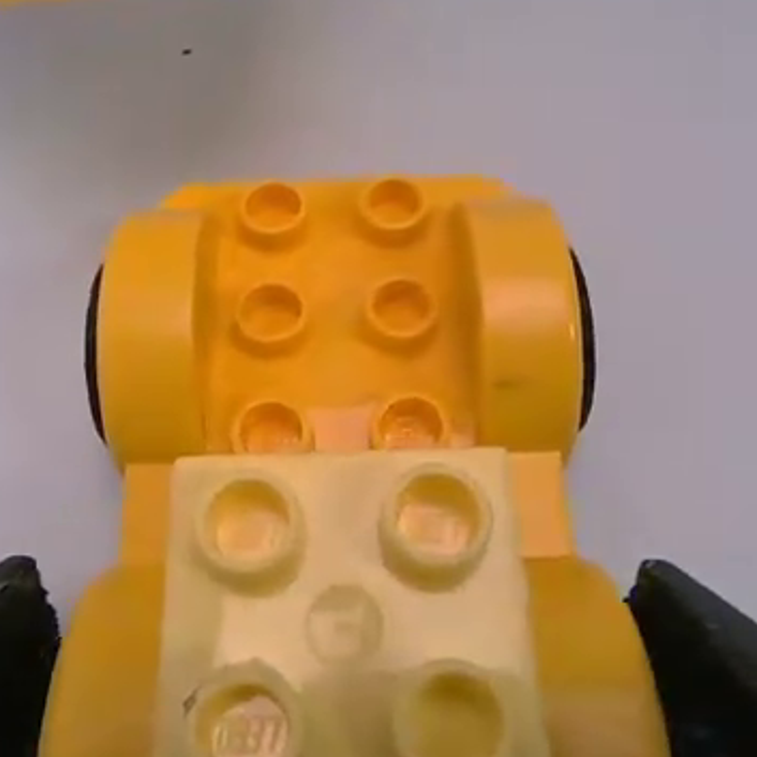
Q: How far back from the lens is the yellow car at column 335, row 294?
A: Somewhere near 104 millimeters.
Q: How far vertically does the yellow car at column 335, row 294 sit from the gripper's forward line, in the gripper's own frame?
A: Target offset 28 millimeters up.
